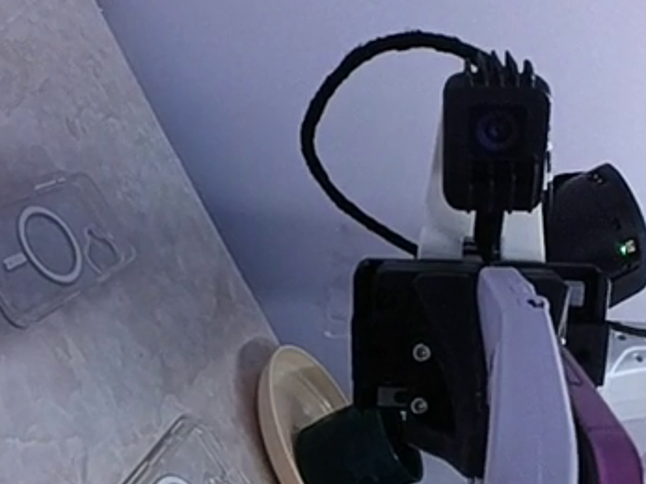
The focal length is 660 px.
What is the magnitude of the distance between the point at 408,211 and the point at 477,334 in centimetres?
48.9

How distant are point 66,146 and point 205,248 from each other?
0.187 metres

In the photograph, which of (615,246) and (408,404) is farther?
(615,246)

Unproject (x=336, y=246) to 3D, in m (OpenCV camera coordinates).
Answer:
(0.014, 0.005, 0.722)

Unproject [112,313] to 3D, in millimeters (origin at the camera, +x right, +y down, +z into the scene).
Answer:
(-141, 46, 423)

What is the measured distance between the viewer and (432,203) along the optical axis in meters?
0.244

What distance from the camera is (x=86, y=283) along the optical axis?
0.409 metres

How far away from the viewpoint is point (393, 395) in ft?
0.824

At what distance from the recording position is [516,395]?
0.354ft

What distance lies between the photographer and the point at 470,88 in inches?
8.02

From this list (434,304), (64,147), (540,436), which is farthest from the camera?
(64,147)

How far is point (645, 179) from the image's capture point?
2.115ft

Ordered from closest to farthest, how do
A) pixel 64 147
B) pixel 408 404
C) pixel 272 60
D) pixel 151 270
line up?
pixel 408 404 → pixel 64 147 → pixel 151 270 → pixel 272 60

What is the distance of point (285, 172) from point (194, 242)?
16.4 cm

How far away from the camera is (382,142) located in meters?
0.699

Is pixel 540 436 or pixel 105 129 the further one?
pixel 105 129

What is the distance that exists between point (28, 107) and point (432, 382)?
1.190ft

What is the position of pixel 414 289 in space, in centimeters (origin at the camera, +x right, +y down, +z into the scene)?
(3.3, 1.7, 23.7)

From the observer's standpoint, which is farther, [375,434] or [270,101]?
[270,101]

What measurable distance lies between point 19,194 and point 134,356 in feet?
0.430

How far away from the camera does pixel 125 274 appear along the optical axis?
0.462 metres

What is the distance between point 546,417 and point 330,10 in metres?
0.665

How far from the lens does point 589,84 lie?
0.648 m
